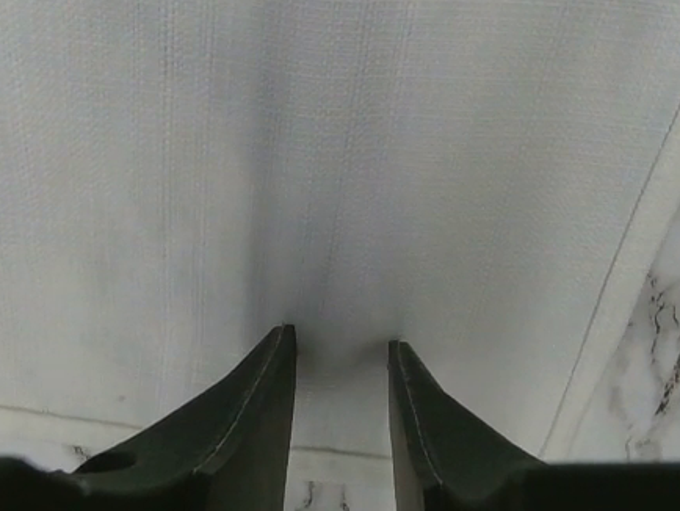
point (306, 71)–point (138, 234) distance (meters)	0.053
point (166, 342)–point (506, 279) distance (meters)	0.084
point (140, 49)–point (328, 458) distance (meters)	0.113
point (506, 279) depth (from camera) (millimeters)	144
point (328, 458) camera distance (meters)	0.170
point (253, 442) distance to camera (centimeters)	8.9
